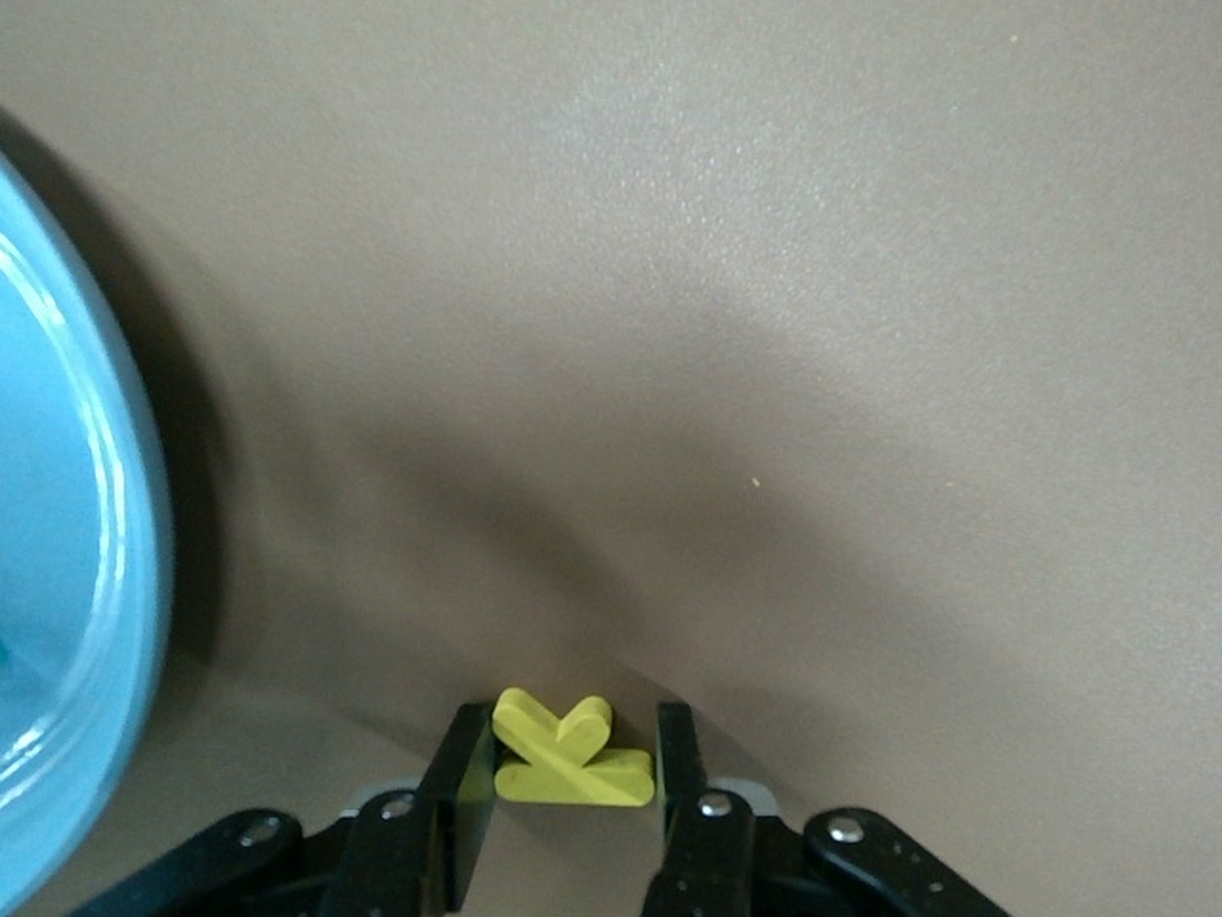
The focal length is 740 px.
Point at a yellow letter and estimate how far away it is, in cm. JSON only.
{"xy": [564, 747], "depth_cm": 15.1}
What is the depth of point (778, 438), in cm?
14.3
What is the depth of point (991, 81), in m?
0.128
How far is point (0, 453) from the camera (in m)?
0.146
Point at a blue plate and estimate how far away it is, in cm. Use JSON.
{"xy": [75, 629], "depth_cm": 15.2}
